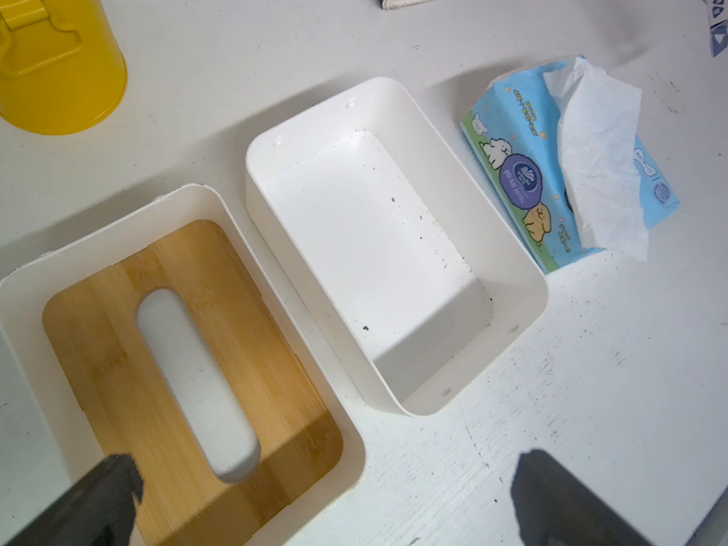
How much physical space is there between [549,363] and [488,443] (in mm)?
75

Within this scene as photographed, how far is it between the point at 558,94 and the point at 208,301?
284 millimetres

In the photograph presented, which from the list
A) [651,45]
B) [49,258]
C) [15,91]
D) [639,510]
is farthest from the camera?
[651,45]

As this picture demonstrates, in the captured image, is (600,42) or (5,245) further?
(600,42)

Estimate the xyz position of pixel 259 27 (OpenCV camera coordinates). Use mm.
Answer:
(-89, -195, 321)

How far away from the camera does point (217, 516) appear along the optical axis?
22.6 centimetres

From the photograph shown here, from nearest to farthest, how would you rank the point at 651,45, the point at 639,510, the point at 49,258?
the point at 49,258 < the point at 639,510 < the point at 651,45

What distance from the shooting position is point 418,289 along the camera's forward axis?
30.0cm

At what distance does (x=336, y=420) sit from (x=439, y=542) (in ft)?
0.318

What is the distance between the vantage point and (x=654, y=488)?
1.039 ft

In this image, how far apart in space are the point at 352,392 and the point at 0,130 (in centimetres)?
28.8

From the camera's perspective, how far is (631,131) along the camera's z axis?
1.040 feet

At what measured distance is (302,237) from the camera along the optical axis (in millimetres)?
286

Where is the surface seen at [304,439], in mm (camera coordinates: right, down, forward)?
(-37, 93, 248)

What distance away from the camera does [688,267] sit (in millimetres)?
381

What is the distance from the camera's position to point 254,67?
31.0cm

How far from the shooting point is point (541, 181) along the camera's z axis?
293 mm

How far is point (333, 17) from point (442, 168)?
0.178 metres

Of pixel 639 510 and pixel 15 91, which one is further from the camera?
pixel 639 510

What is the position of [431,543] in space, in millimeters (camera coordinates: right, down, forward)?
(40, 155, 264)

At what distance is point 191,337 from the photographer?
0.820 ft

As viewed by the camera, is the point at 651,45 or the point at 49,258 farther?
the point at 651,45

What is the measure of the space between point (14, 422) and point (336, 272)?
20.5cm
